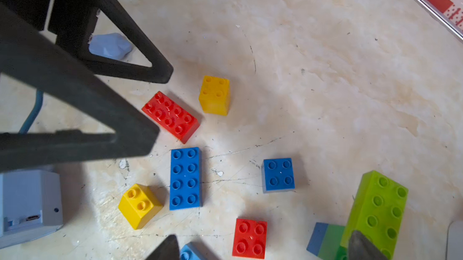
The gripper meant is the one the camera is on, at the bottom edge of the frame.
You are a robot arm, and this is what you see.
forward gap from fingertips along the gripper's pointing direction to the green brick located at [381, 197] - 66 millimetres.
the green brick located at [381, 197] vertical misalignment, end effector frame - Down: 34 millimetres.
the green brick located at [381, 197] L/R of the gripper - Right.
